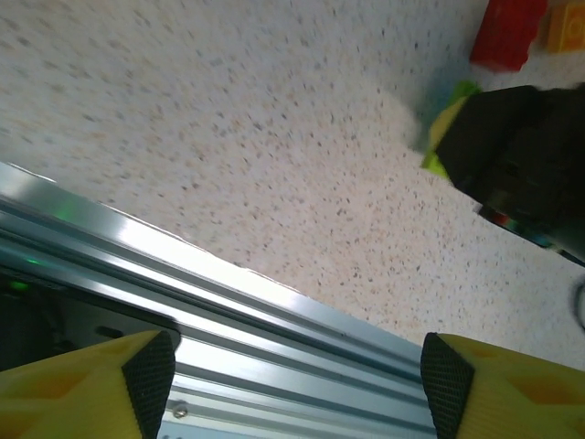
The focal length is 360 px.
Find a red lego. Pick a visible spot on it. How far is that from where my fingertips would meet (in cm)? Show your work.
Where the fingertips would meet: pixel (297, 349), depth ≈ 9.3 cm
Red lego: pixel (508, 29), depth ≈ 23.8 cm
Forward = object depth - fingertip depth = 23.8 - 9.3 = 14.5 cm
Right of the fingertips ≈ 14.5 cm
Down from the fingertips ≈ -16.2 cm
Straight-line distance = √(forward² + right² + down²) = √(14.5² + 14.5² + (-16.2)²) = 26.1 cm
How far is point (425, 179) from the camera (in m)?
0.279
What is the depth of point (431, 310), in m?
0.332
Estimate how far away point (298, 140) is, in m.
0.231
